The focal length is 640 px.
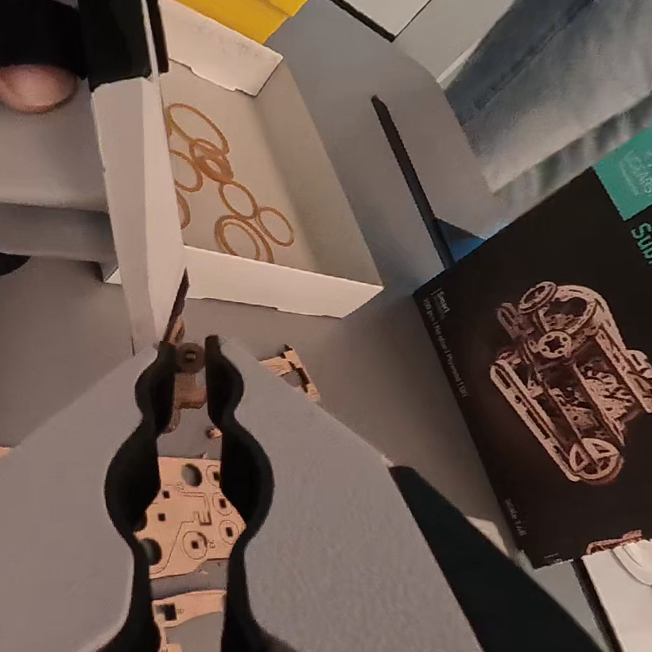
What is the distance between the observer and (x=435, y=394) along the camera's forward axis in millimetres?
439

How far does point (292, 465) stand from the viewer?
9.5cm

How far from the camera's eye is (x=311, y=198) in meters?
0.43

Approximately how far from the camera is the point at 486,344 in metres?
0.45

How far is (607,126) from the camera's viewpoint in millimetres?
1191

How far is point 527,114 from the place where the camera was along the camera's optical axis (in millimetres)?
1128

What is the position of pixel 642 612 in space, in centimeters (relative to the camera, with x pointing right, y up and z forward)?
(21.1, -20.3, 47.5)

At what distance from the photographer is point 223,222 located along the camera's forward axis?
36.7 centimetres

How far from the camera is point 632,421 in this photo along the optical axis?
382 millimetres

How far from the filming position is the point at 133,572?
0.07 metres
